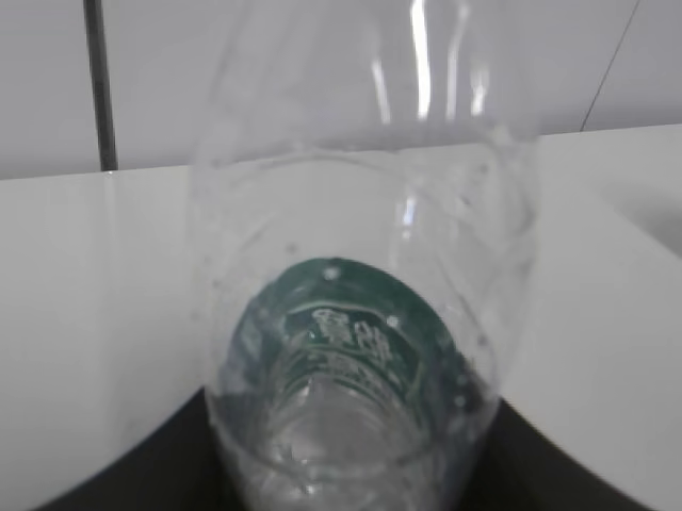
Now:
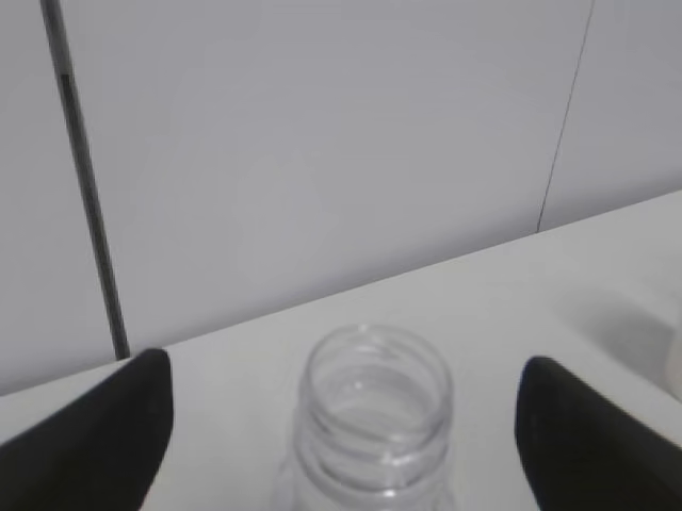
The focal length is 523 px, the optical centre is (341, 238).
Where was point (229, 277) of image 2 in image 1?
[241, 104]
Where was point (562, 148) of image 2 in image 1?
[627, 39]
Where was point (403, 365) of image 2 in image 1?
[431, 225]
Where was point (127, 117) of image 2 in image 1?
out of view
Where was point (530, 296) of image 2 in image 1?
[574, 186]
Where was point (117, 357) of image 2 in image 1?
[103, 173]
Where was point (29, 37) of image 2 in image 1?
out of view
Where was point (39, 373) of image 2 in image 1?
[9, 172]
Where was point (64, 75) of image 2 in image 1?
out of view
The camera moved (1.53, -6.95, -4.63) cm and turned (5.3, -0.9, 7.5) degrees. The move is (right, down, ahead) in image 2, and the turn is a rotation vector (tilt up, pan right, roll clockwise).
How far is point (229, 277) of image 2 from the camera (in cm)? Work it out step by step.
In image 1: (241, 104)
Lens distortion: small
Corrected for the turn = (241, 104) rotated by (-5.3, 0.9, -7.5) degrees = (238, 168)
Parallax in y = 168 - 277 = -109 px
Pixels from centre = 168 - 238 = -70 px
Depth = (focal length · move down - pixels from centre · move ahead) / parallax = (523 · (-6.95) - (-70) · (-4.63)) / (-109) = (-3634.85 - 324.1) / (-109) = -3958.95 / (-109) = 36.3 cm
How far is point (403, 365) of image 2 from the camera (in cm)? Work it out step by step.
In image 1: (431, 225)
Lens distortion: small
Corrected for the turn = (431, 225) rotated by (-5.3, 0.9, -7.5) degrees = (440, 261)
Parallax in y = 261 - 365 = -104 px
Pixels from centre = 261 - 238 = 23 px
Depth = (focal length · move down - pixels from centre · move ahead) / parallax = (523 · (-6.95) - 23 · (-4.63)) / (-104) = (-3634.85 - (-106.49)) / (-104) = -3528.36 / (-104) = 33.9 cm
